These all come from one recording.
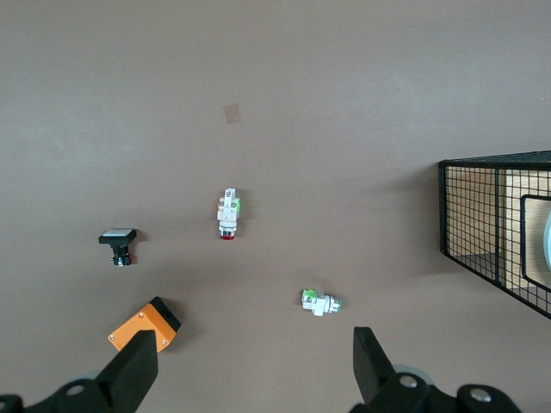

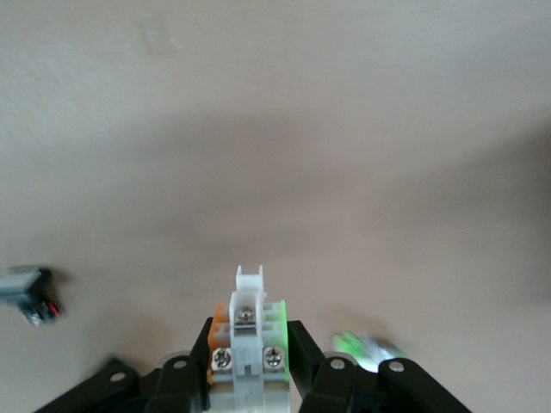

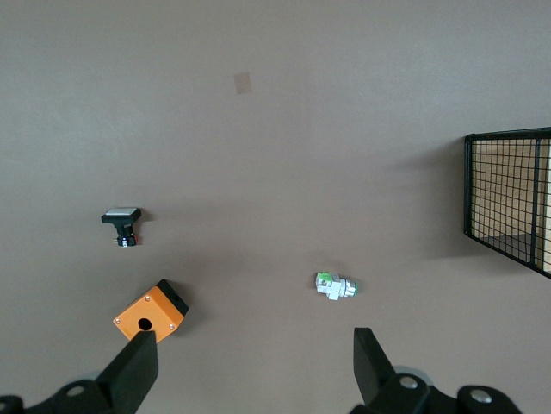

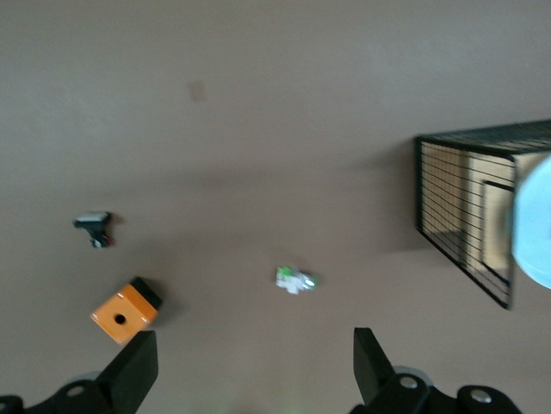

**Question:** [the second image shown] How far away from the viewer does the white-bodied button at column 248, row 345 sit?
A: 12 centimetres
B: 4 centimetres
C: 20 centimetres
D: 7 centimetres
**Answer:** A

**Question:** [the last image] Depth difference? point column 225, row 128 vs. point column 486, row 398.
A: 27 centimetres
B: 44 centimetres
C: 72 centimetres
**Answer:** B

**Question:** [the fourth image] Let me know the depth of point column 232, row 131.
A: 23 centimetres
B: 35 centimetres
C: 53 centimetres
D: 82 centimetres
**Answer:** C

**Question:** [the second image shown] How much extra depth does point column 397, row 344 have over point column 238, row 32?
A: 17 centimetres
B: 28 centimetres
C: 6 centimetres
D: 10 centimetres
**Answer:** D

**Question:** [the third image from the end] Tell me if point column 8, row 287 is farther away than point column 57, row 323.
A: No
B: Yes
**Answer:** A

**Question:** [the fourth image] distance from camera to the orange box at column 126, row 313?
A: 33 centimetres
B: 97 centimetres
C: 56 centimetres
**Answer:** C

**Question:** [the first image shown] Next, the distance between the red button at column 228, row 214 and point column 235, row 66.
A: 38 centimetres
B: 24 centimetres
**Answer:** B

